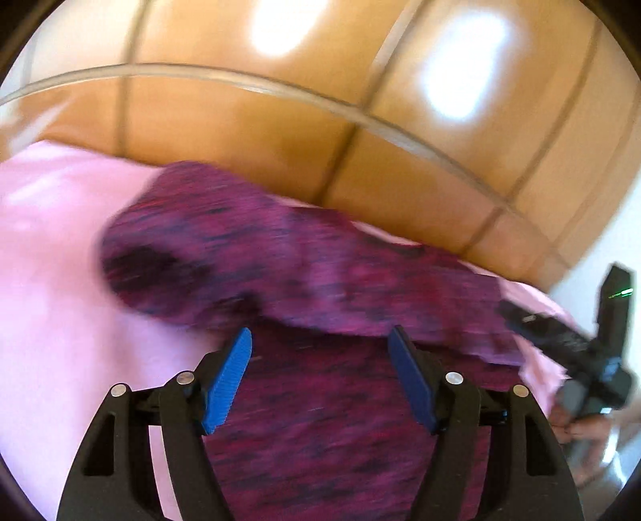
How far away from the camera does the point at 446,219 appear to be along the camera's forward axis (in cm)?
48.8

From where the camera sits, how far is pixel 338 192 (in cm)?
43.2

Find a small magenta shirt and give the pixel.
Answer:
(321,421)

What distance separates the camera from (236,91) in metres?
0.29

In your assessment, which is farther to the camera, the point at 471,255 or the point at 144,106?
the point at 471,255

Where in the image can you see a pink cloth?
(60, 281)

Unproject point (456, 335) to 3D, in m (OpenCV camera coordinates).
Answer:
(0.163, 0.080, 0.254)

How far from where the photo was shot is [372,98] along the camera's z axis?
0.32 m

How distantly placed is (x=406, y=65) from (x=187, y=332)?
0.45 m

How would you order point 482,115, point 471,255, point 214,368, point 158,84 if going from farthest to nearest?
point 471,255
point 482,115
point 158,84
point 214,368

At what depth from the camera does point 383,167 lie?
0.40 meters

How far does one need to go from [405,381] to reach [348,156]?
1.241 feet

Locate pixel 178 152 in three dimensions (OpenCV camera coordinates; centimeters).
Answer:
(-23.7, -19.4, 33.6)

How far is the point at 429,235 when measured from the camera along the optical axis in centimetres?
51.4

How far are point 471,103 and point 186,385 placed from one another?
0.52 m

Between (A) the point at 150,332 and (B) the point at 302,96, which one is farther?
(B) the point at 302,96

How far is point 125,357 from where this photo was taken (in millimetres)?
126

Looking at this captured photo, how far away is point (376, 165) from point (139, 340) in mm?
419

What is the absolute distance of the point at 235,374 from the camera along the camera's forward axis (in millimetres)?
92
